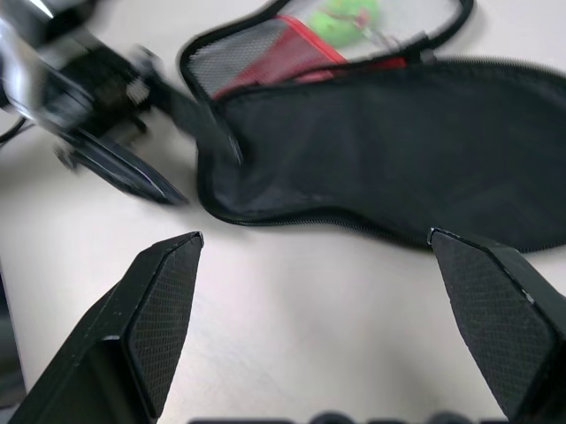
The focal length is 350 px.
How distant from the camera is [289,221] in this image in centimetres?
21.9

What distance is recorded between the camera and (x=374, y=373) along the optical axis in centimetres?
16.4

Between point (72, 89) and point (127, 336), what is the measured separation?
186mm

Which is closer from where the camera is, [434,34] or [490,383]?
[490,383]

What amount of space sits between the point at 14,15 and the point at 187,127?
0.10m

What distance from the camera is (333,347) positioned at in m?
0.18

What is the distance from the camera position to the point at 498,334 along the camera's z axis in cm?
7.2

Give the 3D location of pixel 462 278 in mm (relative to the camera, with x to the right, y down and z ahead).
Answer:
(46, 17, 87)

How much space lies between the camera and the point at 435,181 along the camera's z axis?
0.22m

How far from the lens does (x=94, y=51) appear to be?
20.2 centimetres

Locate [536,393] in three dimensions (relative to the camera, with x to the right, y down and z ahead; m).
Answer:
(0.046, 0.033, 0.062)

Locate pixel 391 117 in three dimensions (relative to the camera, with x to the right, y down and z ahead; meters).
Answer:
(0.082, -0.068, 0.252)

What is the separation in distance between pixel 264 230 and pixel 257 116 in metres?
0.10

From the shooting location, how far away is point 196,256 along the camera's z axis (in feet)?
0.33

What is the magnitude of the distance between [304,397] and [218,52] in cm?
29.3

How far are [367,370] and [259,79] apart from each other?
0.23m

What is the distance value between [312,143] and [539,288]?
7.60 inches

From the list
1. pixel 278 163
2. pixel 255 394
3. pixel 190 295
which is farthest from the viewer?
pixel 278 163

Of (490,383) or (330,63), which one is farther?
(330,63)

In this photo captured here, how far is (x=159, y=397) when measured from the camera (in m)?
0.07

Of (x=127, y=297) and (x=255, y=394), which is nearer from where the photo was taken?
(x=127, y=297)

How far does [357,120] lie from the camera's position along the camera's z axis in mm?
254

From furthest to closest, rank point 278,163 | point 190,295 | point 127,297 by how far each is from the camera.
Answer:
point 278,163
point 190,295
point 127,297
